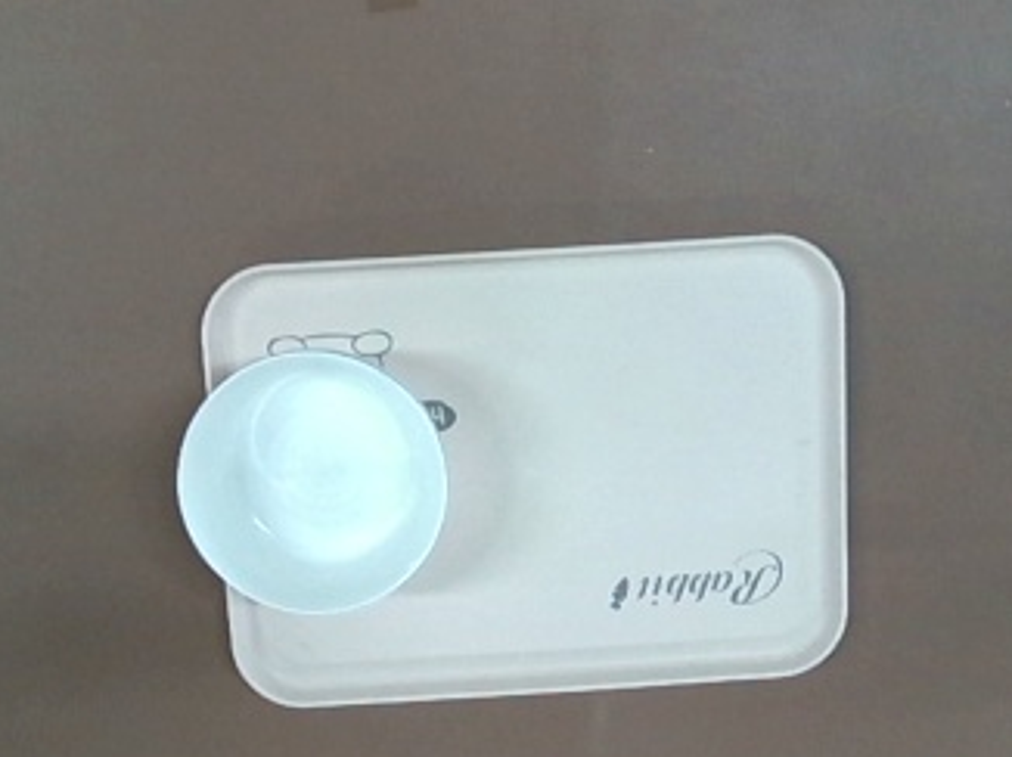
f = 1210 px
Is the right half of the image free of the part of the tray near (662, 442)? no
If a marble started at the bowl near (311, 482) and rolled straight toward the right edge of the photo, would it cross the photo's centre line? yes
